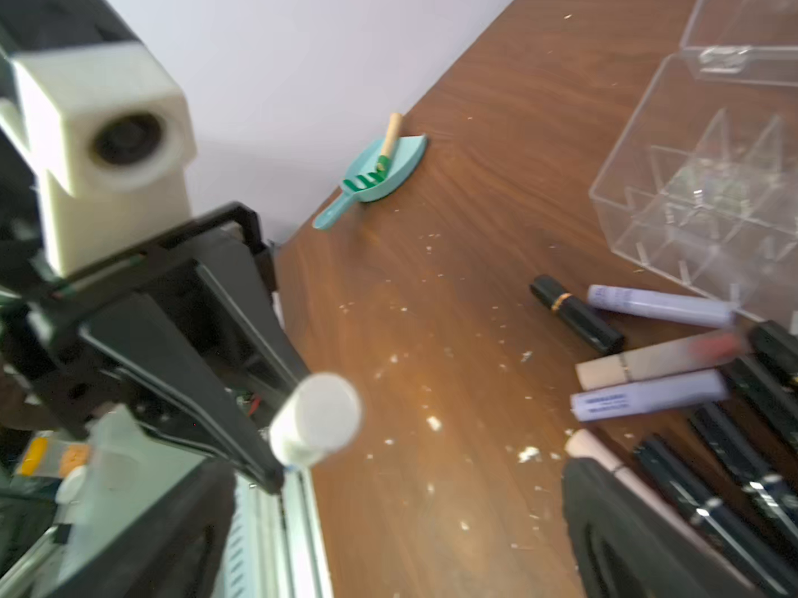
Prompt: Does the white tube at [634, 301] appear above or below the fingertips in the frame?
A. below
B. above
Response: B

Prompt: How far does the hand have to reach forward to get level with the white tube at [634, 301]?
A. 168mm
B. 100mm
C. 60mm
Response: A

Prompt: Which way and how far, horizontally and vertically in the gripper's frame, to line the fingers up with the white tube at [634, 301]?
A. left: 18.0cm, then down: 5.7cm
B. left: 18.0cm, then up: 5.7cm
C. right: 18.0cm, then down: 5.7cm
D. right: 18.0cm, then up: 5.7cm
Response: C

